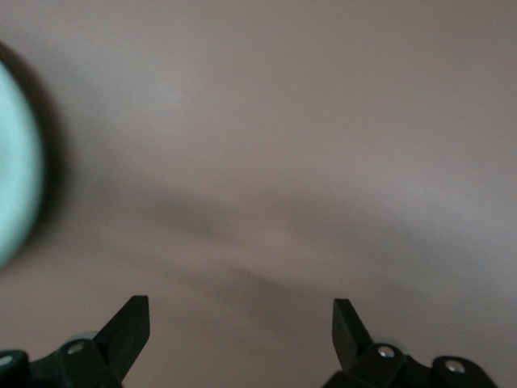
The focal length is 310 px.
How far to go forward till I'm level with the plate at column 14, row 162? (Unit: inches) 2.6 inches
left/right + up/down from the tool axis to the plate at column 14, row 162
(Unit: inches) Left: 6.6 inches, then up: 3.2 inches
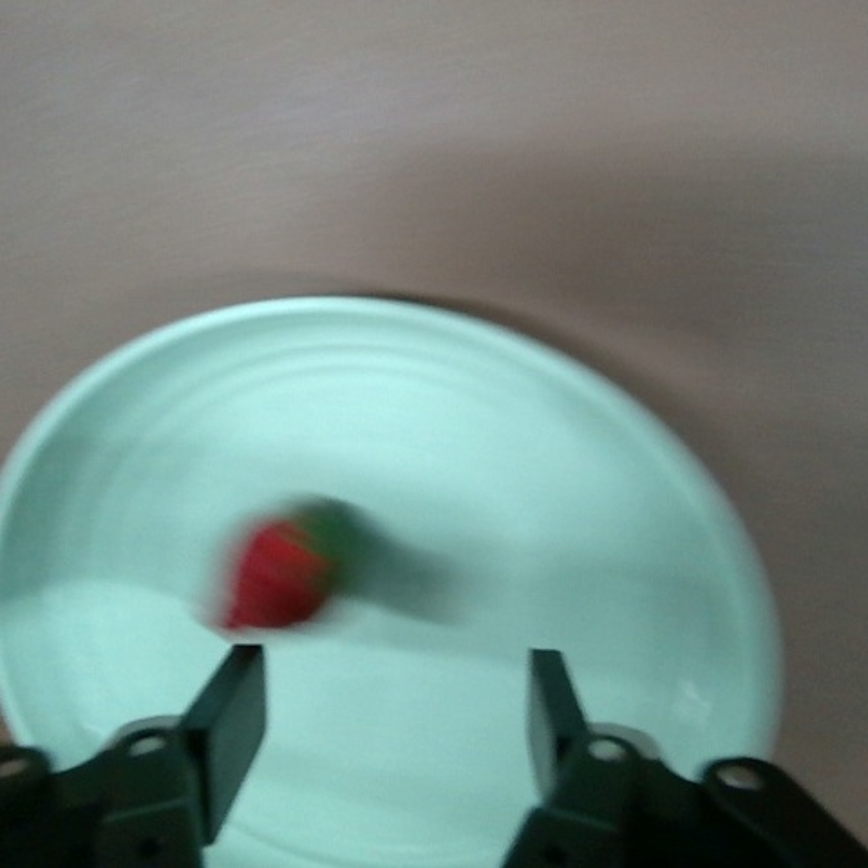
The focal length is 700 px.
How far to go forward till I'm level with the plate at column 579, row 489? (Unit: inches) 0.5 inches
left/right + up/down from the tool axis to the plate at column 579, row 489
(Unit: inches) Right: 1.8 inches, then up: 2.0 inches
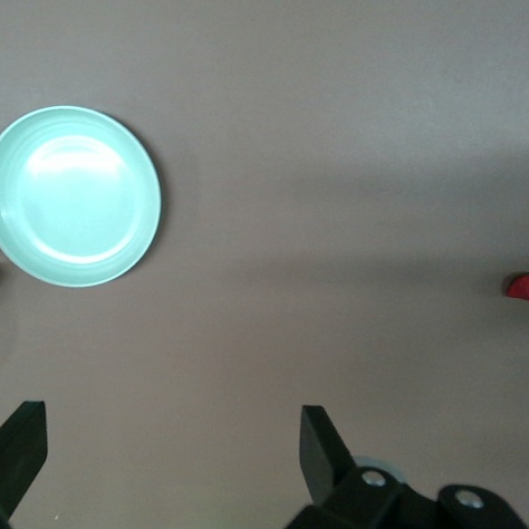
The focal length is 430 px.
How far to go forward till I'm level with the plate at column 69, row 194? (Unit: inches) 13.4 inches
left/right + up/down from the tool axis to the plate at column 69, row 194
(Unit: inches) Left: 5.5 inches, then up: 4.5 inches
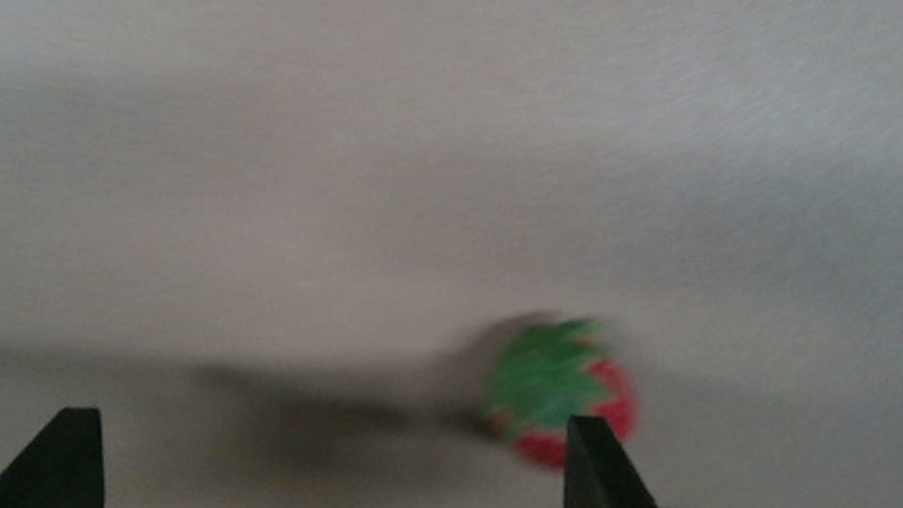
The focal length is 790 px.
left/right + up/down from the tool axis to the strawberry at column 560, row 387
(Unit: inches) Right: 1.8 inches, then up: 0.6 inches
